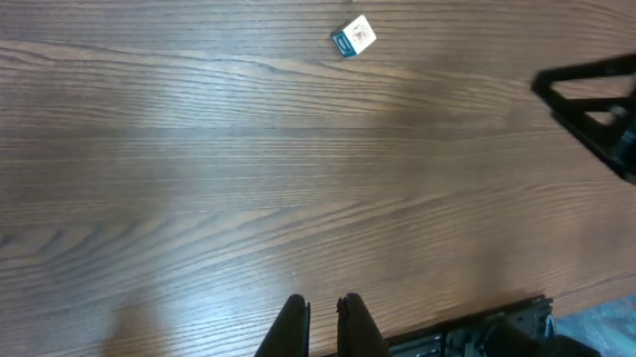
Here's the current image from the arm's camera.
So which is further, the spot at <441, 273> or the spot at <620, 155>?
The spot at <441, 273>

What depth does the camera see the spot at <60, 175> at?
~321 mm

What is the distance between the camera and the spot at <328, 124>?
~419 mm

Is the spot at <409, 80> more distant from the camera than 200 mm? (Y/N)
Y

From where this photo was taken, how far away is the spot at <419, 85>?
~461 mm

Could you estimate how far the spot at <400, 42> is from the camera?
~440 mm

